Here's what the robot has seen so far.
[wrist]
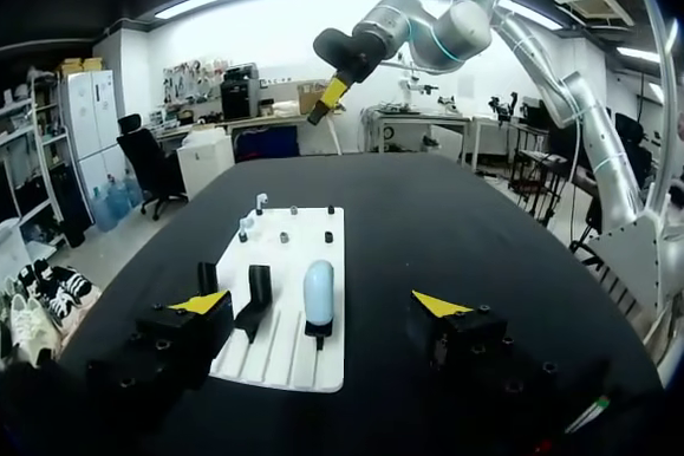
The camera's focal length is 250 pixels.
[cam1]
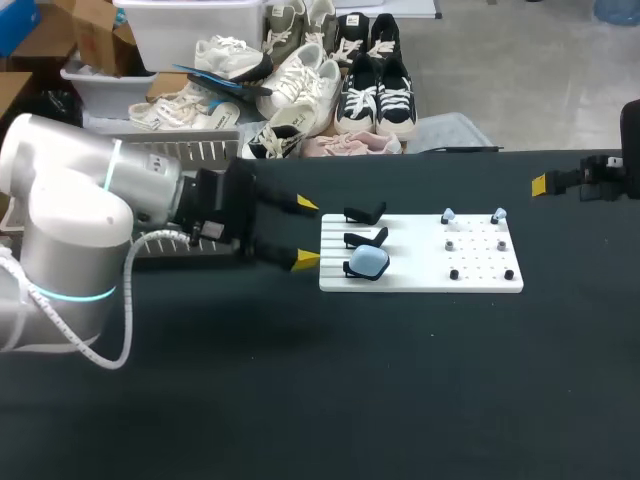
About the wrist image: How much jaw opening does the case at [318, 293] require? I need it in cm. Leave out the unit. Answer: 2.2
